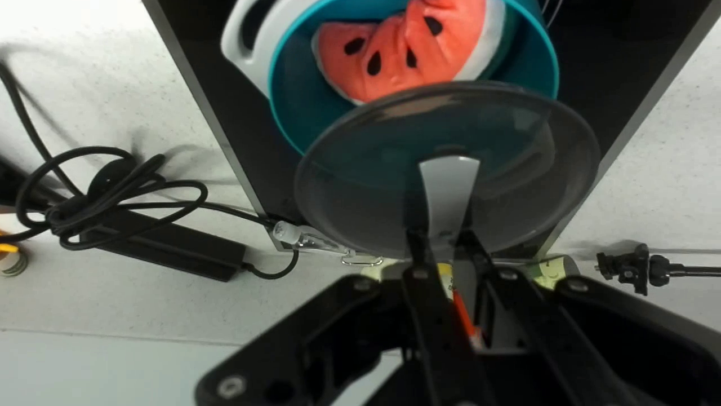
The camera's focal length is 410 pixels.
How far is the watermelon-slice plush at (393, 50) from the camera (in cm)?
20.5
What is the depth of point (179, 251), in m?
0.460
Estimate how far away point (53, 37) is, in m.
0.260
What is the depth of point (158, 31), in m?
0.250
